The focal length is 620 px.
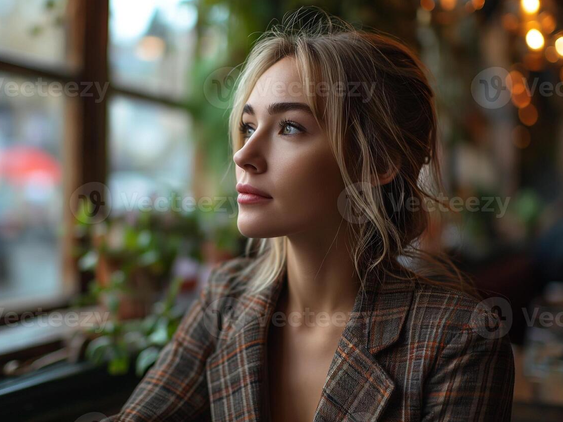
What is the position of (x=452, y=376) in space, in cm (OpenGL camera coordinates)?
(33, -32, -120)

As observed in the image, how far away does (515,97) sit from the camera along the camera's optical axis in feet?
18.6

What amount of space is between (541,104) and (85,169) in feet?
25.1

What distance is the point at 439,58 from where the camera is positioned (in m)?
4.87

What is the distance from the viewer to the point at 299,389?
4.64ft

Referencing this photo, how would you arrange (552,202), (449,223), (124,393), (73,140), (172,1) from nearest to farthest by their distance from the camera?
(124,393) < (73,140) < (172,1) < (449,223) < (552,202)

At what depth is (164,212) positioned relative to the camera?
2.26 metres

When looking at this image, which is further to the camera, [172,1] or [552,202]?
[552,202]

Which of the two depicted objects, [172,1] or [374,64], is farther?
[172,1]

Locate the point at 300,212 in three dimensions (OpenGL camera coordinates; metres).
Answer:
(0.04, 0.00, -1.32)

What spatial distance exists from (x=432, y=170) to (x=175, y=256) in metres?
1.03

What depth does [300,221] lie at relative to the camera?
1.33 metres

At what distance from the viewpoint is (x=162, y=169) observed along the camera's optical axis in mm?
2904

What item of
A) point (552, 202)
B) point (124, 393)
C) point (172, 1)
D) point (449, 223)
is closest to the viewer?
point (124, 393)

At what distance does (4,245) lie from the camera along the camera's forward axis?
230 cm

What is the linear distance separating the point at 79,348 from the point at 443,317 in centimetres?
108

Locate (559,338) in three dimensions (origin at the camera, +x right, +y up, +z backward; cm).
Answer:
(113, -52, -256)

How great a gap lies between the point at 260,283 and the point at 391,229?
1.18 feet

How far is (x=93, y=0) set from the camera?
7.80 feet

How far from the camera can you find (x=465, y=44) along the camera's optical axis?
5534mm

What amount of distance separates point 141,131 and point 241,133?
4.32 feet

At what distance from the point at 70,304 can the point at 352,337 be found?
1342 millimetres

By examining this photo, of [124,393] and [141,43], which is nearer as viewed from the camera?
[124,393]
